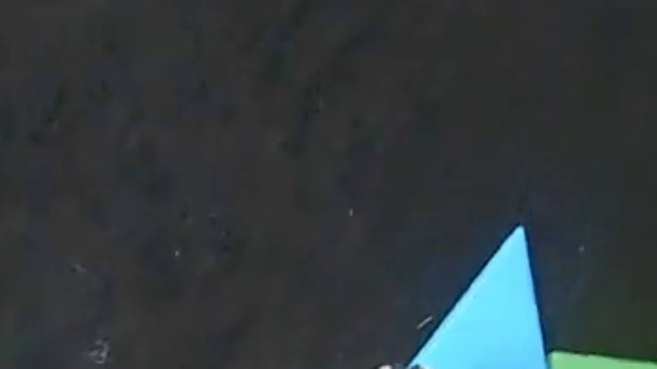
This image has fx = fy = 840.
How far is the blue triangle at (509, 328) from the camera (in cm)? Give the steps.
True size ≈ 2.2 cm
Endpoints: (464, 293), (547, 358)
Size in the image = √((547 - 464)² + (358 - 293)²) = 105 px
Depth = focal length · true size / size in the image = 840 · 2.2 / 105 = 17.6 cm
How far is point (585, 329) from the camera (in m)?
0.187
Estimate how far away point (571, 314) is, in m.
0.187
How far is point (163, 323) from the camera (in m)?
0.169
